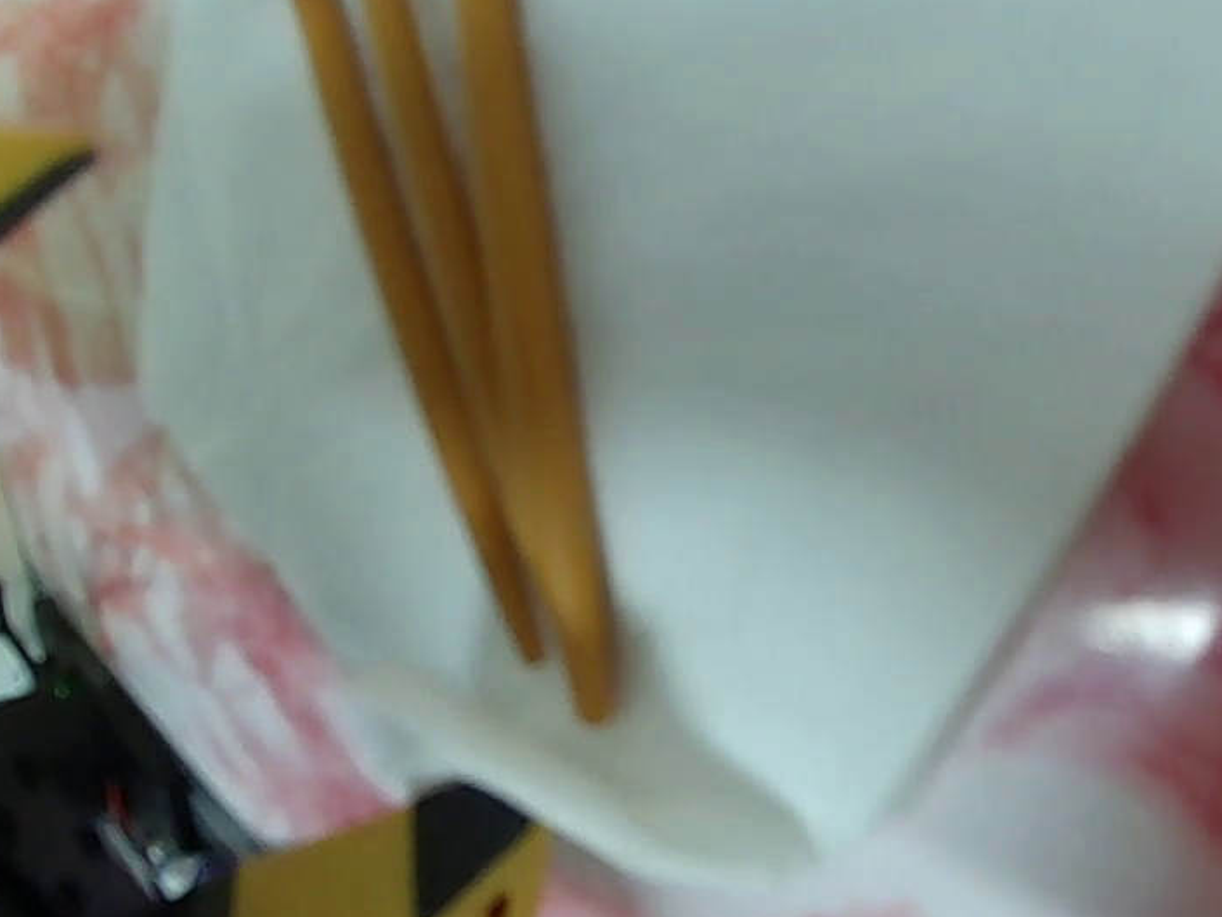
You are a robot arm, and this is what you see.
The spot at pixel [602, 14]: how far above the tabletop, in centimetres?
0.0
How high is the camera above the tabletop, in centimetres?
8.3
